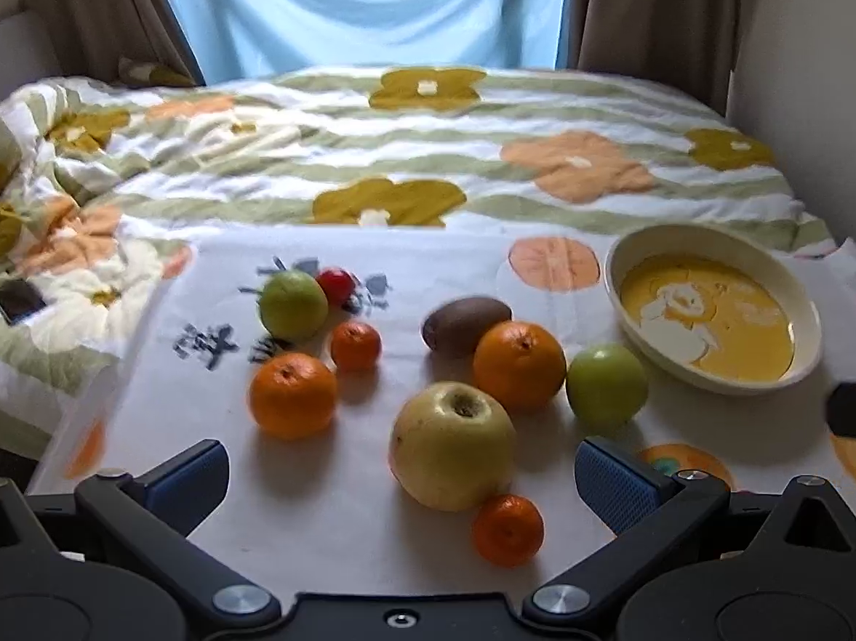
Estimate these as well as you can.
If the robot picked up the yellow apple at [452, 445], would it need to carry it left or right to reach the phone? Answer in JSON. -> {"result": "left"}
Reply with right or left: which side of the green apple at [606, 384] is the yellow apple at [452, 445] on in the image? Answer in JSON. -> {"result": "left"}
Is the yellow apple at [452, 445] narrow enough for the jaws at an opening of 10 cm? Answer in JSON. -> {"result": true}
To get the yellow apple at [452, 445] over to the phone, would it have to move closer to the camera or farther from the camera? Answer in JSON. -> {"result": "farther"}
